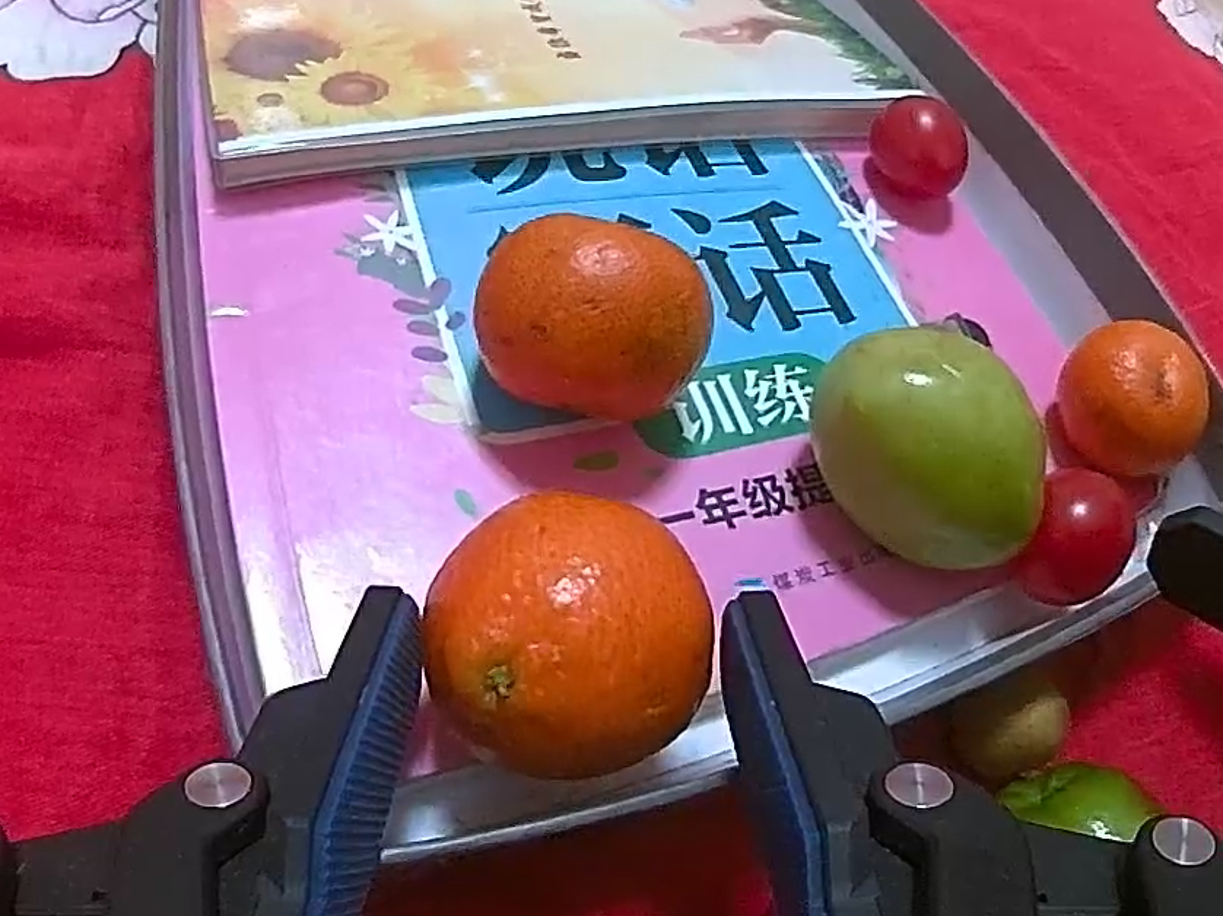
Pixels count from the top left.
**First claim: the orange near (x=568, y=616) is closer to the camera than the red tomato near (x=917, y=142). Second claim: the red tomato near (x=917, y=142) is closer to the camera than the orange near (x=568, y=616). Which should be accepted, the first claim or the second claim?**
the first claim

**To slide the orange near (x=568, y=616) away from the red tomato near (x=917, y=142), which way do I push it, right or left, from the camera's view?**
left

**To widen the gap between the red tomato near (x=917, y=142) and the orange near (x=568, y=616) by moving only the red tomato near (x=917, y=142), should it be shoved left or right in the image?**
right

